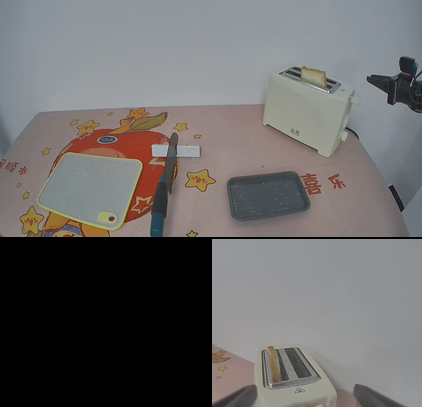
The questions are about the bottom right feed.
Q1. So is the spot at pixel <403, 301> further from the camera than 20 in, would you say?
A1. no

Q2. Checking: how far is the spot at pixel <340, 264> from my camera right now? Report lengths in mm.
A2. 297

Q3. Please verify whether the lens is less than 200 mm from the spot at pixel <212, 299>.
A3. no

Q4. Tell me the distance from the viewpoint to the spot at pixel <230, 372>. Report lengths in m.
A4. 0.364

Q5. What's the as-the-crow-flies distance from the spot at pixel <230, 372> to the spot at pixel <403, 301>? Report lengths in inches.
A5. 24.7

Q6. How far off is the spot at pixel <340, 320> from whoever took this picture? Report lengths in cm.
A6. 32.9

